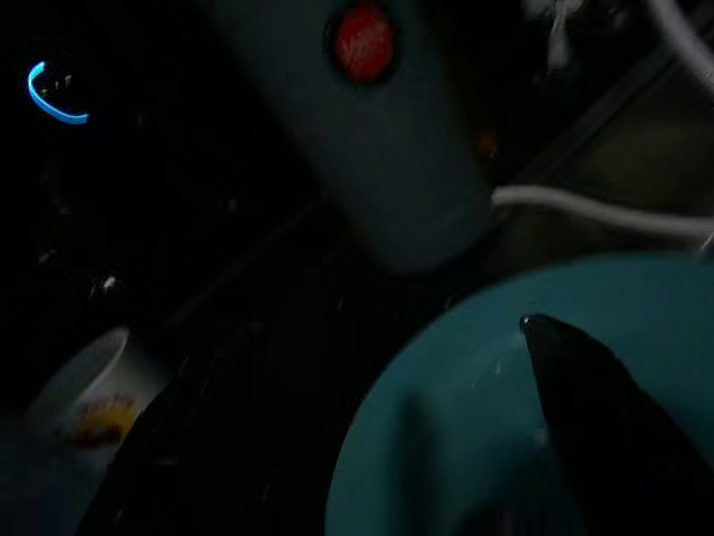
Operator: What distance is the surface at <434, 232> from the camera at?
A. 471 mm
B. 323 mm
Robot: B.
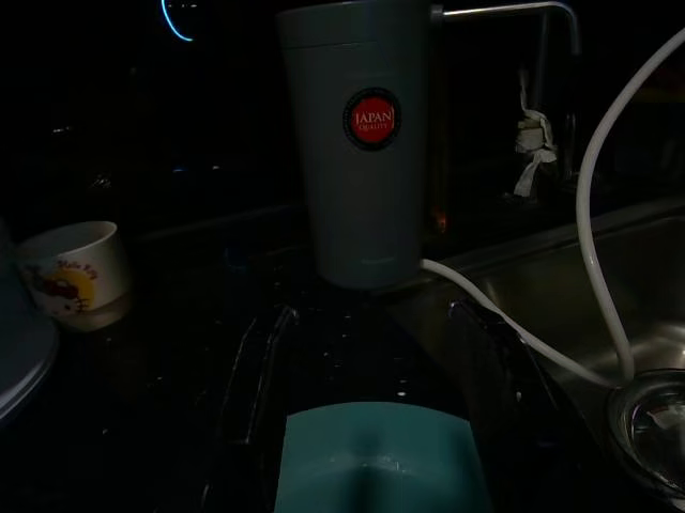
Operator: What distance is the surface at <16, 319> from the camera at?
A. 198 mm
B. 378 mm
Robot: B.
